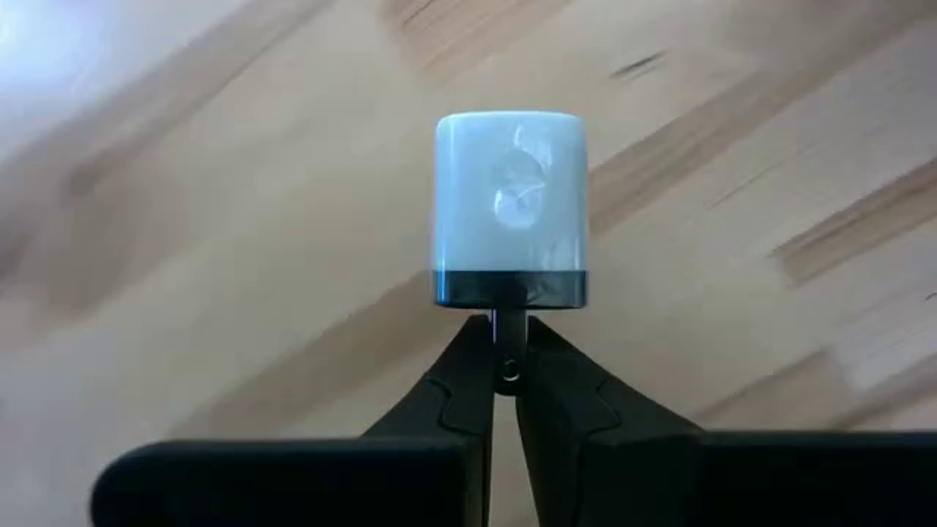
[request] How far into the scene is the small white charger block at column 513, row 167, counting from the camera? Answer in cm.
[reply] 8.9
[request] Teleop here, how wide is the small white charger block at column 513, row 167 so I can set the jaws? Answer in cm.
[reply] 2.9
